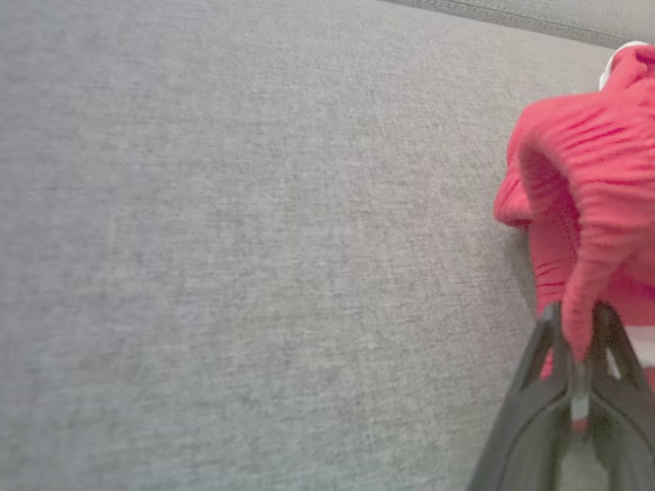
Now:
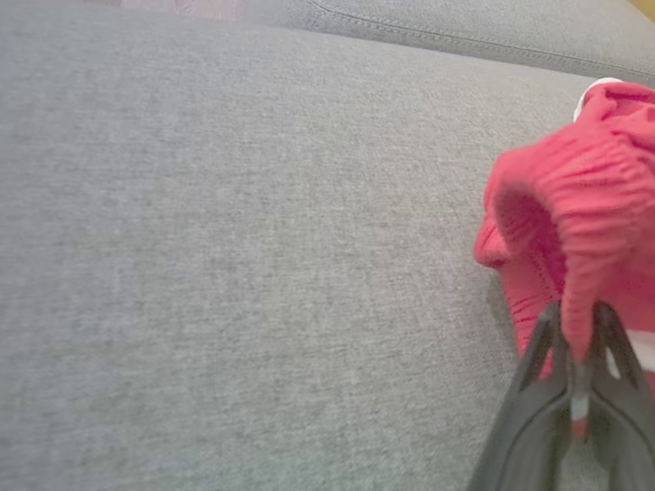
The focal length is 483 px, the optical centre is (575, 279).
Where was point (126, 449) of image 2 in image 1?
[119, 411]
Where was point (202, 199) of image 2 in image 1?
[208, 148]
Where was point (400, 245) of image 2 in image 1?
[419, 205]
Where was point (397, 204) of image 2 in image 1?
[416, 162]
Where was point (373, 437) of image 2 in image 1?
[392, 406]
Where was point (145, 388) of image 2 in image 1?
[142, 346]
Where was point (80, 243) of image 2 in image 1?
[74, 188]
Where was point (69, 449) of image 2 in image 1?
[55, 409]
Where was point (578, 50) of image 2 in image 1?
[597, 23]
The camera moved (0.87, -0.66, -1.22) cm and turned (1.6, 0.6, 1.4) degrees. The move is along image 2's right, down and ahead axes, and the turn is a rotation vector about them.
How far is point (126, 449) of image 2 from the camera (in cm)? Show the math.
Same point in image 1: (119, 411)
Lens distortion: too large to triangulate
Depth ~ 10.1 cm
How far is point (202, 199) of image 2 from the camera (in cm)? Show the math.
Same point in image 1: (208, 148)
Lens distortion: too large to triangulate
Depth ~ 15.3 cm
